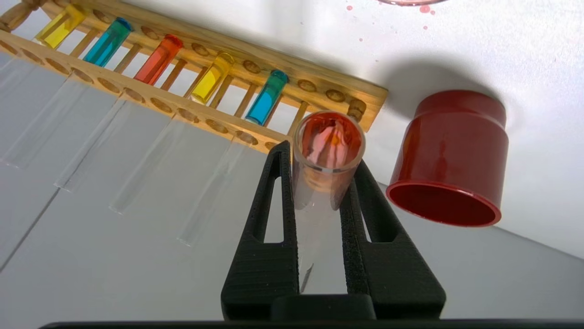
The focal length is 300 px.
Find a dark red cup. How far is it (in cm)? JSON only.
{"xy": [451, 155], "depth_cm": 20.7}
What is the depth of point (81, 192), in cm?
45.1
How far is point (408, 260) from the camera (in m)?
0.07
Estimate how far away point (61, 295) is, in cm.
40.3
